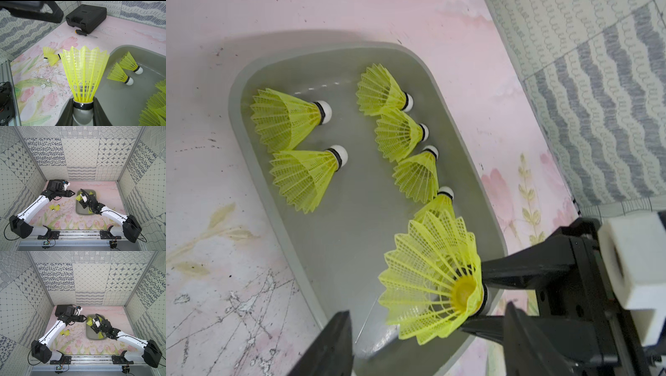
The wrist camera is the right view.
Which way, up or down in the wrist camera picture, should the jaws move so they point straight at the grey storage box located at (242, 97)?
[1] up
[2] down
1
How far does the hand have to reach forward to get level with the grey storage box located at (242, 97)?
[1] 43mm
[2] 90mm
[3] 188mm
3
Which way to the grey storage box located at (242, 97) from the tool tip, left or right?
[1] left
[2] right
1
